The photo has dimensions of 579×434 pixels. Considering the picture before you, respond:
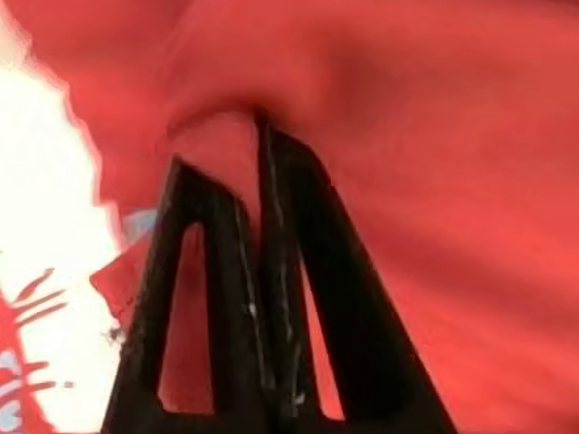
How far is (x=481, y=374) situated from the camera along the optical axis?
0.153 metres

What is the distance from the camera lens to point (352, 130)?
13.1 centimetres

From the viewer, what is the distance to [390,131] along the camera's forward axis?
133 mm

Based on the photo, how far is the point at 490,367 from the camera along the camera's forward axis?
15.3 centimetres

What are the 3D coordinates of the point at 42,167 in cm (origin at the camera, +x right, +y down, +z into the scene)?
(-3.9, -0.8, 12.9)

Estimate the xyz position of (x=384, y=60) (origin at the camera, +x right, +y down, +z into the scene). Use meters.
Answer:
(0.013, -0.023, 0.127)

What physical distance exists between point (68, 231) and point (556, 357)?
86mm

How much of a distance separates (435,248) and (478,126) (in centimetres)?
2.1

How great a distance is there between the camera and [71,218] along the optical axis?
5.22 inches

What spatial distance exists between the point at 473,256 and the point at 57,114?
71mm

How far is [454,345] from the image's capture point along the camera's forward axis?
150 millimetres

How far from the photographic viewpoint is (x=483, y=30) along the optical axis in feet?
0.421

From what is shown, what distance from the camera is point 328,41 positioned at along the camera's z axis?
0.123m

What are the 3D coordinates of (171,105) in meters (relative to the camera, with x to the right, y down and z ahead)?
(-0.018, -0.017, 0.124)

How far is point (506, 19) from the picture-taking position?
12.9 centimetres
